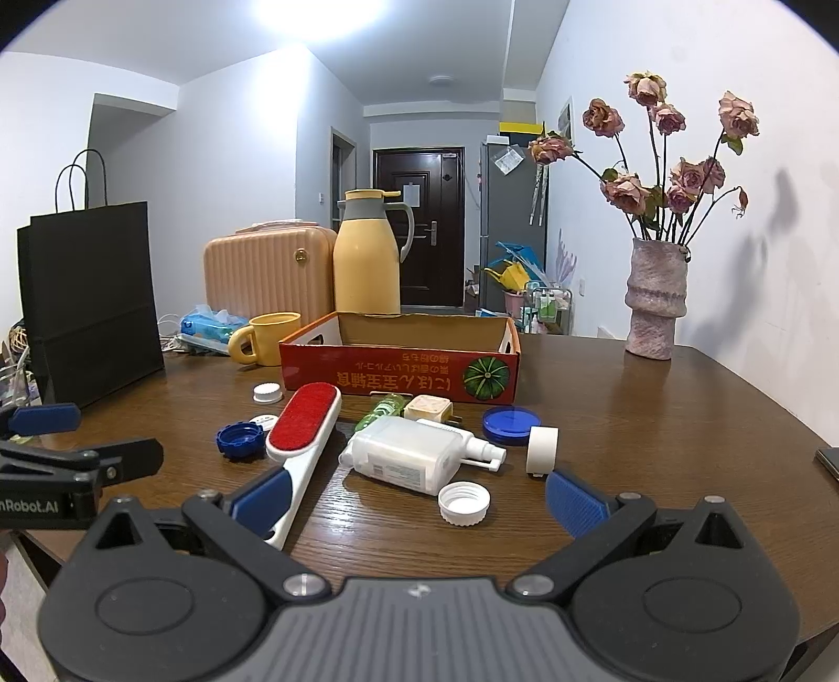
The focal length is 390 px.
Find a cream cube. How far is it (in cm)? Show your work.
Location: (428, 408)
Endpoints: (405, 406), (452, 410)
Size in the image = sqrt((452 - 405)^2 + (410 - 406)^2) = 47 px
Real size ≈ 5.1 cm
Depth = focal length * real size / size in the image = 390 * 5.1 / 47 = 42.3 cm
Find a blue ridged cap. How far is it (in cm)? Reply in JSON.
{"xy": [240, 439], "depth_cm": 39.7}
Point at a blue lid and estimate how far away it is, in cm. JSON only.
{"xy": [512, 419], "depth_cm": 43.1}
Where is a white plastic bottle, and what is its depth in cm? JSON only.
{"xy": [415, 454], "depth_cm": 32.3}
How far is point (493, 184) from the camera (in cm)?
293.7
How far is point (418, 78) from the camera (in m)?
3.226
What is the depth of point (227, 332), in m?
0.693
